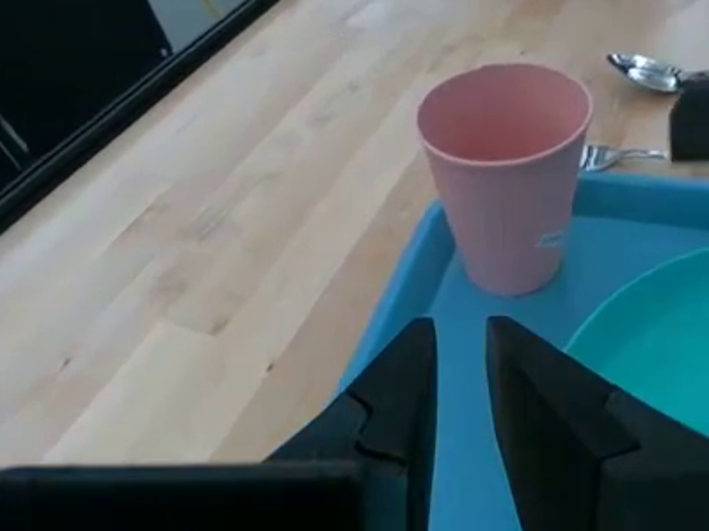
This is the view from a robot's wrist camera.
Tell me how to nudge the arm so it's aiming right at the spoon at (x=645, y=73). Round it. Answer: Right by 17 cm, up by 2 cm.
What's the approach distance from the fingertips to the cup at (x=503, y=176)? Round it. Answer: 14 cm.
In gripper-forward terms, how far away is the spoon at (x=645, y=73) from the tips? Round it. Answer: 34 cm.
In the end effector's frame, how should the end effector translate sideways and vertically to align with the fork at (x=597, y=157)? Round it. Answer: Right by 12 cm, down by 3 cm.
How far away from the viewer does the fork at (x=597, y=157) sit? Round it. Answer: 39 cm.
